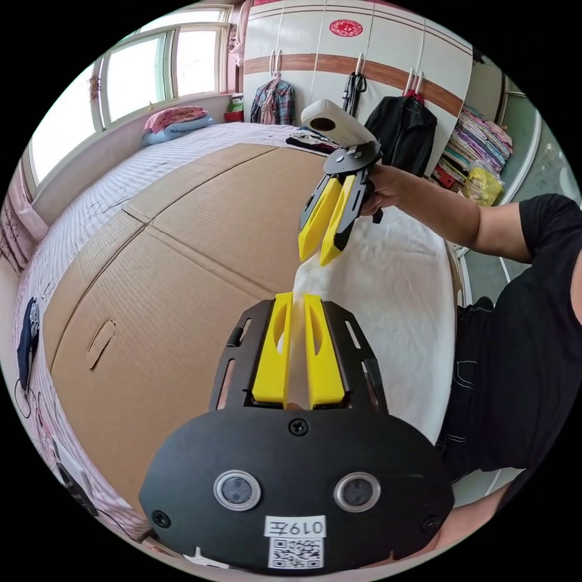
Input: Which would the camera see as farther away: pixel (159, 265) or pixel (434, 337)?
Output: pixel (159, 265)
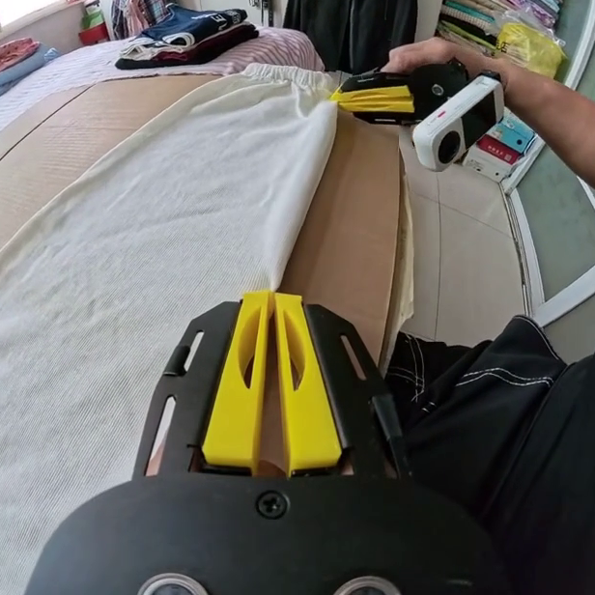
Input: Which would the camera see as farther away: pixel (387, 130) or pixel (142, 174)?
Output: pixel (387, 130)
